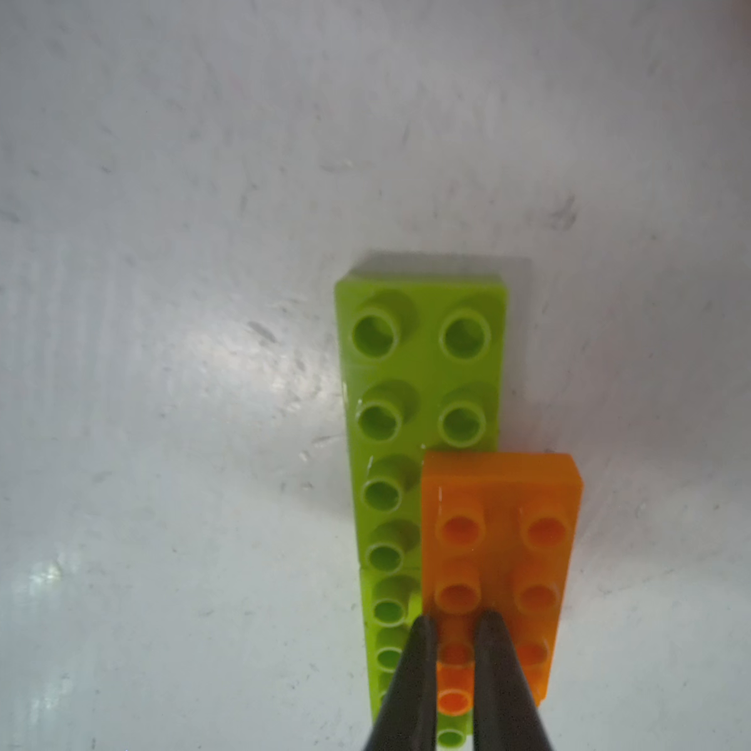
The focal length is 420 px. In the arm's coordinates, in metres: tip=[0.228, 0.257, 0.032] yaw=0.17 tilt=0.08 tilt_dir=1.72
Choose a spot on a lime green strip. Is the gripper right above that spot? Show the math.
Lime green strip: at (421, 364)
Where the gripper would land: (432, 559)
Error right in the picture ≈ -0.004 m
Error up in the picture ≈ 0.055 m
Picture right, in the arm's axes = (cos(yaw), sin(yaw)) = (cos(0.17), sin(0.17)) = (0.986, 0.169)
Picture up, in the arm's axes = (-sin(yaw), cos(yaw)) = (-0.169, 0.986)
Move = error right × picture right + error up × picture up = -0.004 × (0.986, 0.169) + 0.055 × (-0.169, 0.986) = (-0.013, 0.054) m
Goal = tip + move = (0.228, 0.257) + (-0.013, 0.054) = (0.215, 0.311) m
Distance to move = √((-0.013)² + 0.054²) = 0.056 m
Lined up (within 0.02 m)? 0.056 ≥ 0.02, so no
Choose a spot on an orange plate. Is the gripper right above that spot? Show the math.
Orange plate: at (500, 538)
Where the gripper would land: (432, 559)
Error right in the picture ≈ 0.012 m
Error up in the picture ≈ 0.024 m
Picture right, in the arm's axes = (cos(yaw), sin(yaw)) = (cos(0.17), sin(0.17)) = (0.986, 0.169)
Picture up, in the arm's axes = (-sin(yaw), cos(yaw)) = (-0.169, 0.986)
Move = error right × picture right + error up × picture up = 0.012 × (0.986, 0.169) + 0.024 × (-0.169, 0.986) = (0.008, 0.026) m
Goal = tip + move = (0.228, 0.257) + (0.008, 0.026) = (0.236, 0.283) m
Distance to move = √(0.008² + 0.026²) = 0.027 m
Lined up (within 0.02 m)? 0.027 ≥ 0.02, so no
